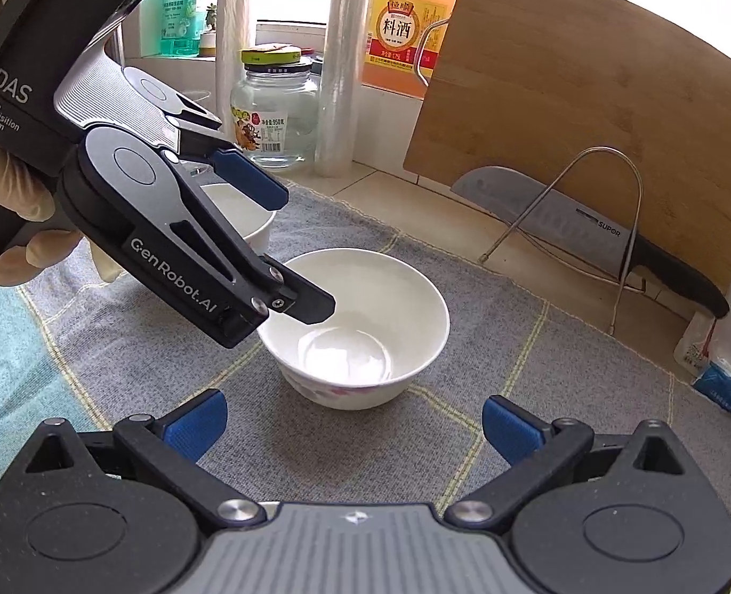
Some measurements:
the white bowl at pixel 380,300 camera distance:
266 mm
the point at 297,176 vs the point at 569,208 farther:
the point at 297,176
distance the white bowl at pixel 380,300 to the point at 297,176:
260 mm
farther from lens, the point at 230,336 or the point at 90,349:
the point at 90,349
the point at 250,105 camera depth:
406 mm
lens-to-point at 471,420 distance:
237 mm
